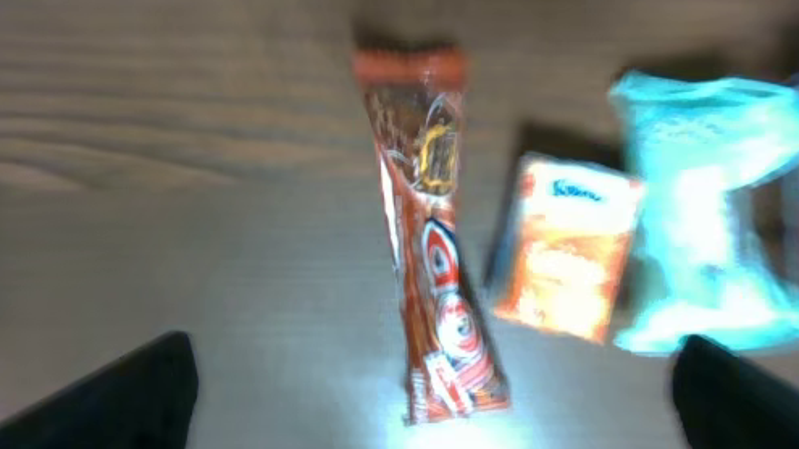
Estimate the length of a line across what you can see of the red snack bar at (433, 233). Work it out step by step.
Physical span ~ 17.1 cm
Endpoints: (408, 53), (459, 416)
Span in pixels = sqrt((459 - 408)**2 + (416 - 53)**2) = 367 px
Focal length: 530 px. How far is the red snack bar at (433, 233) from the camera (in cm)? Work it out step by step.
Depth = focal length * physical span / span in pixels = 530 * 17.1 / 367 = 24.7 cm
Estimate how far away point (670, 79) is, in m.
0.234
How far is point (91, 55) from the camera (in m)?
0.244
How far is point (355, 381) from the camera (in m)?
0.264
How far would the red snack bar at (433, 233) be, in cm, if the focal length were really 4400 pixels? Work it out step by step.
Depth = focal length * physical span / span in pixels = 4400 * 17.1 / 367 = 205.0 cm
